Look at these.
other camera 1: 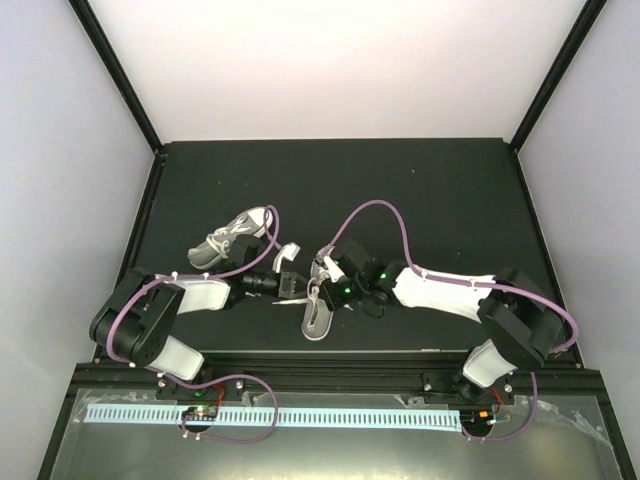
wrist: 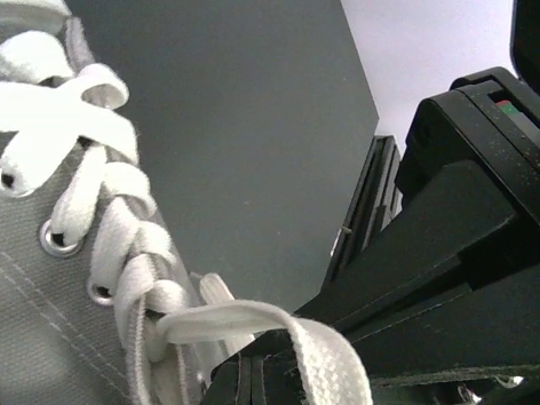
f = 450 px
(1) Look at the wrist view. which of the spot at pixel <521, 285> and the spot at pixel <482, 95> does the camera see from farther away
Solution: the spot at pixel <482, 95>
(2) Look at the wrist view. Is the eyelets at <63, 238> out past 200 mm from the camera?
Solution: no
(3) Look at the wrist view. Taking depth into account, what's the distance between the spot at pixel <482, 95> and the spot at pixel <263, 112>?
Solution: 218 mm
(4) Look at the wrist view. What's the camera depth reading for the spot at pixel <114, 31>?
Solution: 202 mm
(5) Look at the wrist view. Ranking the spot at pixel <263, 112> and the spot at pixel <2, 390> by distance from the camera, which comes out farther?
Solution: the spot at pixel <263, 112>
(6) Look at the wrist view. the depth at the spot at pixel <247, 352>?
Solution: 98 mm
